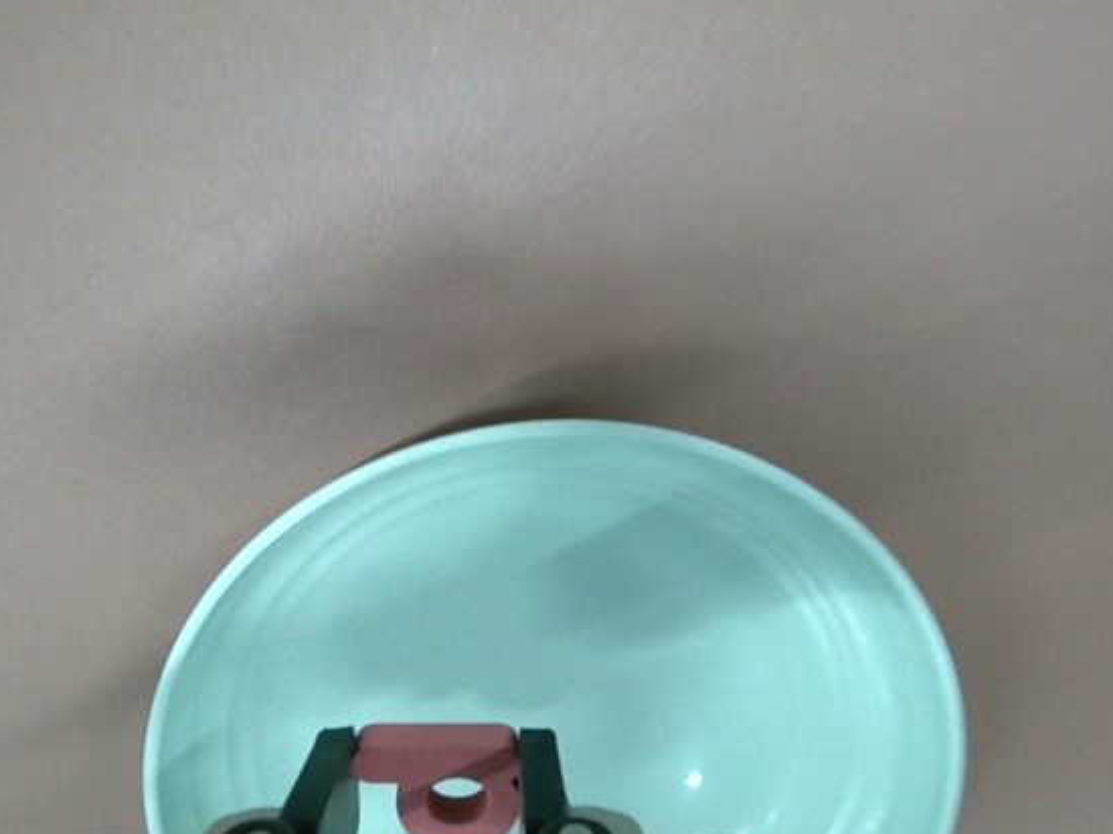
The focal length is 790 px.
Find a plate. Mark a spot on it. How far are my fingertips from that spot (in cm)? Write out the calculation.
Where the fingertips would meet: at (434, 773), depth ≈ 16.4 cm
Plate: at (636, 590), depth ≈ 19.5 cm
Ahead = object depth - fingertip depth = 19.5 - 16.4 = 3.1 cm
Right of the fingertips ≈ 4.8 cm
Down from the fingertips ≈ -3.4 cm
Straight-line distance = sqrt(ahead^2 + right^2 + down^2) = sqrt(3.1^2 + 4.8^2 + (-3.4)^2) = 6.6 cm
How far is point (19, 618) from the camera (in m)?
0.199
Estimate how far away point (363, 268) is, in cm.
17.8
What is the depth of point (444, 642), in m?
0.197
